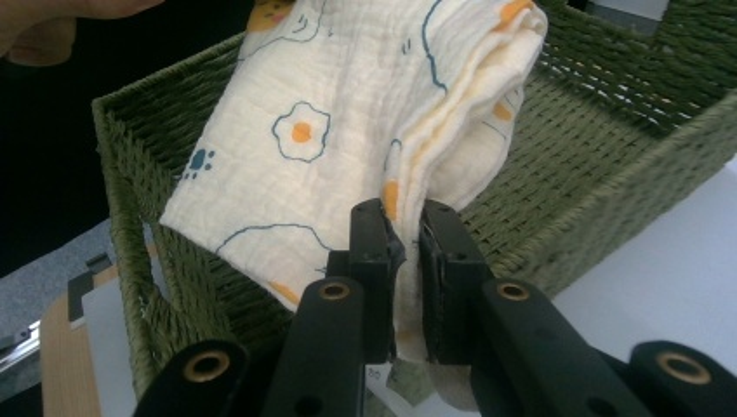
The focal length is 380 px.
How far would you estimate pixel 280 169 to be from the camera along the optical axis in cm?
15.7

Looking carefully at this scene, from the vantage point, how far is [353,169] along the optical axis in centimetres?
14.2

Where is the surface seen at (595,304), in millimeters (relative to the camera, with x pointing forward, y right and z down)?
(238, 144, 62)

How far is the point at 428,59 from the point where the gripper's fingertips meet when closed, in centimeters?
5.8

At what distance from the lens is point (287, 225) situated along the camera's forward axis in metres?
0.146

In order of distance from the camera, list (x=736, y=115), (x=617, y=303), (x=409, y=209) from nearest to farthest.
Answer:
(x=409, y=209)
(x=736, y=115)
(x=617, y=303)

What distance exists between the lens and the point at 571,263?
0.196 metres

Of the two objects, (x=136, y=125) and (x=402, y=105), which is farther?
(x=136, y=125)

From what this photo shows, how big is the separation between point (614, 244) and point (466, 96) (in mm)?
189

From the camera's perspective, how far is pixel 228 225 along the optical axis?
0.502 feet

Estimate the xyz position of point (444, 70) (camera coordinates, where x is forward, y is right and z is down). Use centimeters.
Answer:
(11.4, 2.3, -4.2)

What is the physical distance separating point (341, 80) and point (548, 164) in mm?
216

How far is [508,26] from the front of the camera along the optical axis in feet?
0.369

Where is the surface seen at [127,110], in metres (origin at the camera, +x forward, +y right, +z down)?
(0.279, -0.179, -0.073)

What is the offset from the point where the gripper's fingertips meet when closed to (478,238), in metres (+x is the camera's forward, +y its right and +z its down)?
(0.161, 0.071, 0.016)

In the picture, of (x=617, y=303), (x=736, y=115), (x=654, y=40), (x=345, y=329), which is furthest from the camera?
(x=654, y=40)

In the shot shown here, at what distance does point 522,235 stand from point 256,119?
0.653 feet

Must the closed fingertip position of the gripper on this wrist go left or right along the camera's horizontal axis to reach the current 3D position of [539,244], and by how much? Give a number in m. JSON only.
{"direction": "right", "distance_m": 0.055}

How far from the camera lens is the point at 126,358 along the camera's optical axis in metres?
0.269

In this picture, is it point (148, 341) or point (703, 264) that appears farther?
point (703, 264)

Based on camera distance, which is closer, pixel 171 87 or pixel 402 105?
pixel 402 105

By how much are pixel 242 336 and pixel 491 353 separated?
22.4cm

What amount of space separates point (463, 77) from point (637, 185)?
0.112m

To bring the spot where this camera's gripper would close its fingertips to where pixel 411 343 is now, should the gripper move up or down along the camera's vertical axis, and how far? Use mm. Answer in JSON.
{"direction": "down", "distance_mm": 26}

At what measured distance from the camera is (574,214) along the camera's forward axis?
0.145 metres

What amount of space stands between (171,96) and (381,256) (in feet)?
0.916

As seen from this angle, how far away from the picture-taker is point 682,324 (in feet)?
0.735
